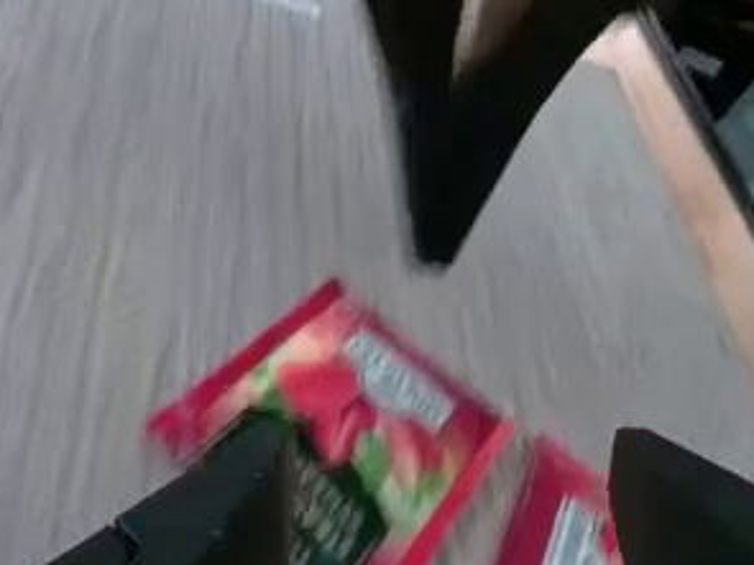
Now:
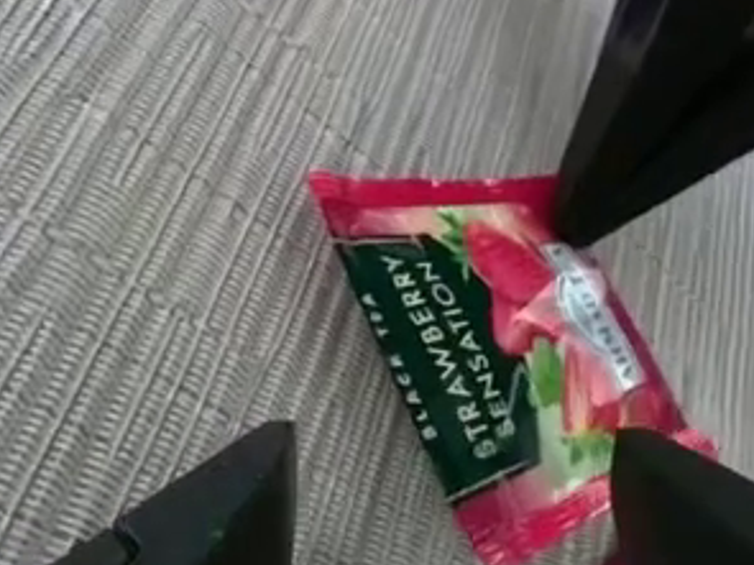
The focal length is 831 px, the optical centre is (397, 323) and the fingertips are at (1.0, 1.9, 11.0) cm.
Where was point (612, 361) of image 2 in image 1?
[422, 413]
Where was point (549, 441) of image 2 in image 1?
[391, 506]
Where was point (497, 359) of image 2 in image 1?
[333, 472]
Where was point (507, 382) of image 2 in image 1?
[347, 485]
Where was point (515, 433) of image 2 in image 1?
[363, 520]
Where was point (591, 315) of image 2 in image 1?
[396, 383]
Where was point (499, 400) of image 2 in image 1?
[344, 503]
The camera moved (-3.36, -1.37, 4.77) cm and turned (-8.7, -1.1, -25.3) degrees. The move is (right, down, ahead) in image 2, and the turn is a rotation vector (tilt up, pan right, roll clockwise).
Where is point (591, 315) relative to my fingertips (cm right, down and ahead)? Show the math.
In image 1: (396, 383)
Lens distortion: small
With the camera's turn undone = (396, 383) rotated by (8.7, 1.1, 25.3) degrees = (413, 258)
Parallax in x = 413 - 591 = -178 px
Pixels from centre = 413 - 397 = 16 px
Depth = (focal length * move right - pixels from centre * move ahead) / parallax = (831 * (-3.36) - 16 * 4.77) / (-178) = (-2792.16 - 76.32) / (-178) = -2868.48 / (-178) = 16.1 cm
Right of the camera = (x - centre x) * depth / focal length = (591 - 397) * 16.1 / 831 = 3.8 cm
Down from the camera = (y - centre y) * depth / focal length = (315 - 323) * 16.1 / 831 = -0.2 cm
Offset = (right, down, depth) - fingertips = (3.8, -0.2, 16.1) - (1.0, 1.9, 11.0) = (2.8, -2.1, 5.1) cm
Between the fingers? no
